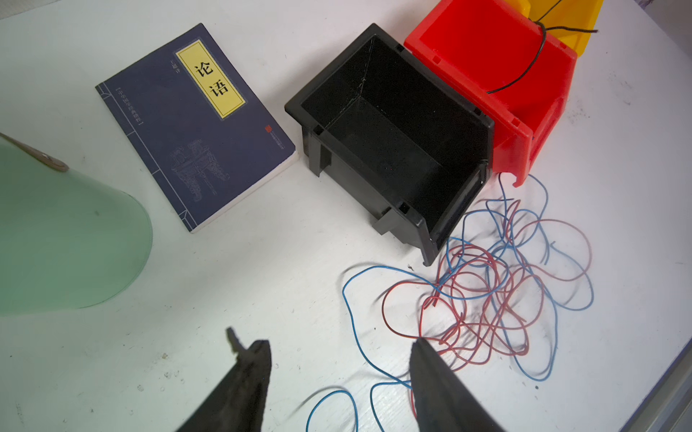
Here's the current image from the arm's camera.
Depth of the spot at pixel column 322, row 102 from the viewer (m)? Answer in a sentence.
The estimated depth of the spot at pixel column 322, row 102 from the camera is 0.229 metres.
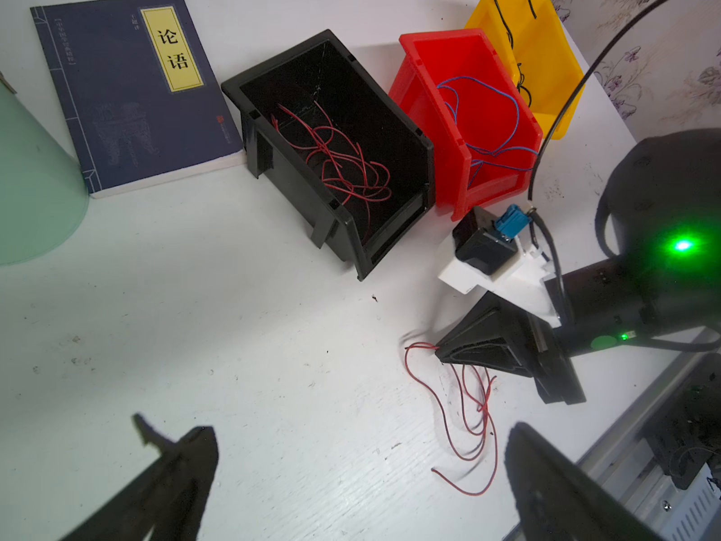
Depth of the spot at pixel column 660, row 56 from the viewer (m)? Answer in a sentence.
The estimated depth of the spot at pixel column 660, row 56 from the camera is 0.541 metres.
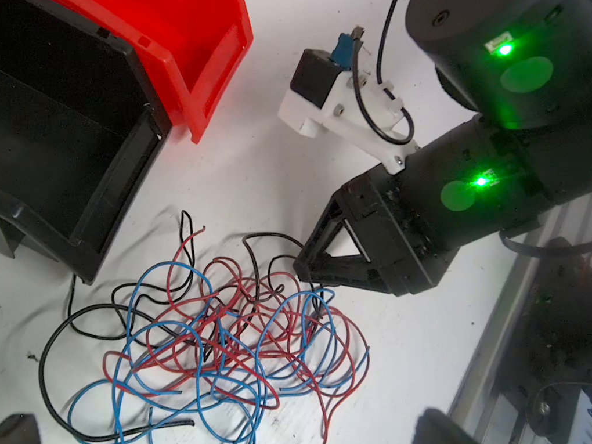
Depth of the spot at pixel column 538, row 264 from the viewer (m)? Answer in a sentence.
The estimated depth of the spot at pixel column 538, row 264 from the camera is 0.456 metres.
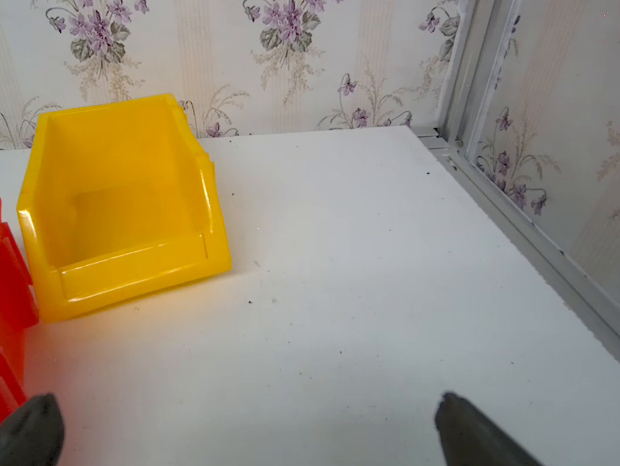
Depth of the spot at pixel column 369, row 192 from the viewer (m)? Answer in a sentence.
The estimated depth of the spot at pixel column 369, row 192 from the camera is 0.389 metres.
